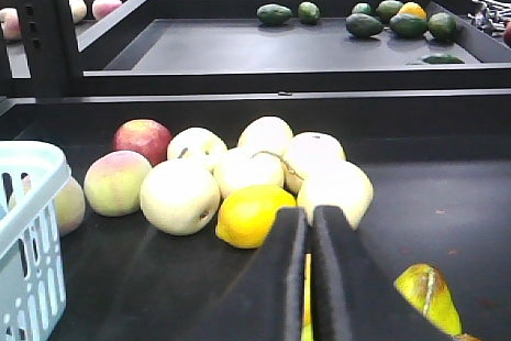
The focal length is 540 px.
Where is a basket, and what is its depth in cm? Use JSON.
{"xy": [11, 293], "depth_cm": 39.5}
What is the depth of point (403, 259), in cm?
56.9
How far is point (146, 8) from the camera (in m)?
1.500
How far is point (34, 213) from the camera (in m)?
0.401
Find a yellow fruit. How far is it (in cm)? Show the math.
Location: (247, 210)
Edge pixels: (226, 241), (274, 185)
Size in the image = sqrt((274 - 226)^2 + (241 - 185)^2) = 74 px
Actual size ≈ 7.7 cm
Distance from the camera = focal length * actual size / size in the image = 540 * 7.7 / 74 = 56.2 cm
